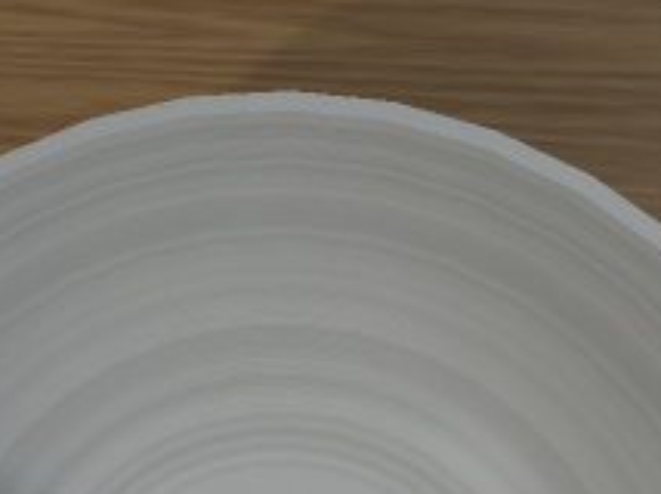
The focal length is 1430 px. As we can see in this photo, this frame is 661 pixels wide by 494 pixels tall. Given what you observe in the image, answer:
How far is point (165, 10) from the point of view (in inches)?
10.87

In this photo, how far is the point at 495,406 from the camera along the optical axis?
0.779 feet

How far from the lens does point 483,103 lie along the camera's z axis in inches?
10.55

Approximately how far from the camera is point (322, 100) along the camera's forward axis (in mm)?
212
